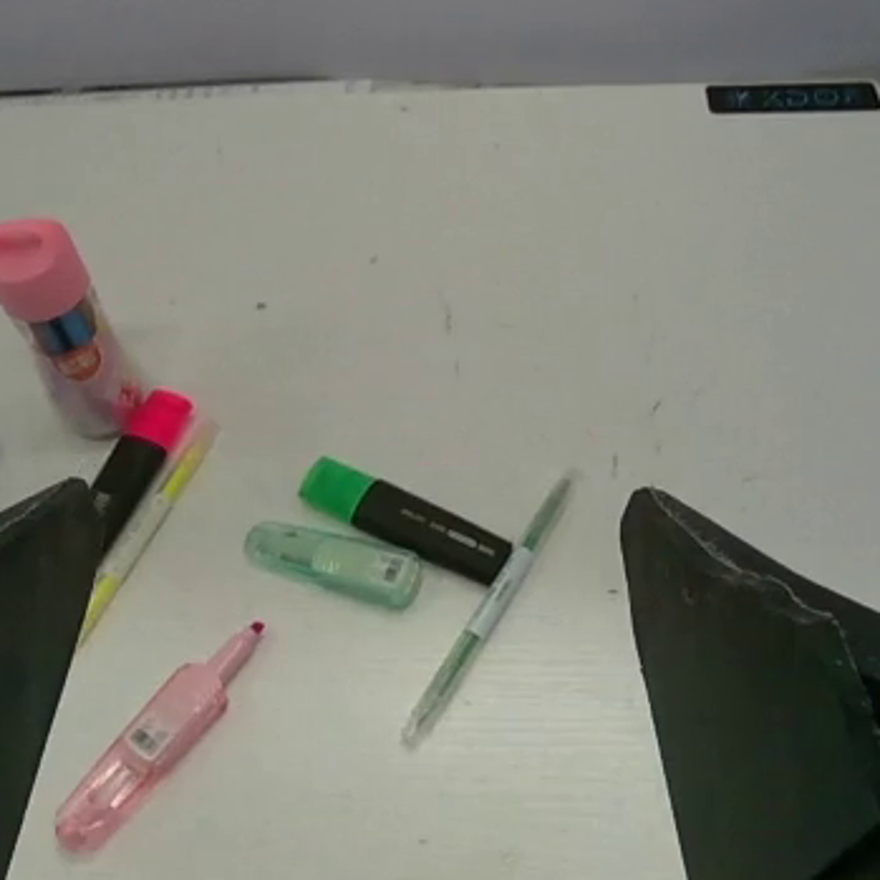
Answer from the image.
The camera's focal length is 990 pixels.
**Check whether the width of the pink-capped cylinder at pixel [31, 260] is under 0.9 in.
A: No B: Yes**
A: No

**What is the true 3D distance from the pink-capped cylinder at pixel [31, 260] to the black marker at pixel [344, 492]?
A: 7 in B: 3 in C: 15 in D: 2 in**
A: 7 in

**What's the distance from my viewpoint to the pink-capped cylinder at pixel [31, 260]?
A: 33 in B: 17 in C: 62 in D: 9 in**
B: 17 in

